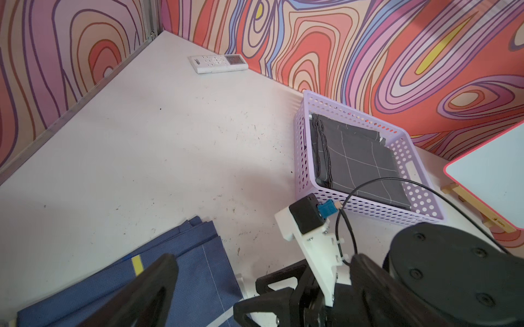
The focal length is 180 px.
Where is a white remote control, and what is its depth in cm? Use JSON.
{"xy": [215, 63], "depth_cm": 49.2}
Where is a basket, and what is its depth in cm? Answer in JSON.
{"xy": [426, 209], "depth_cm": 42.1}
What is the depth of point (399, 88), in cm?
57.3
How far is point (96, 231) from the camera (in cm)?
25.0
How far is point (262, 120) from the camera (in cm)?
46.5
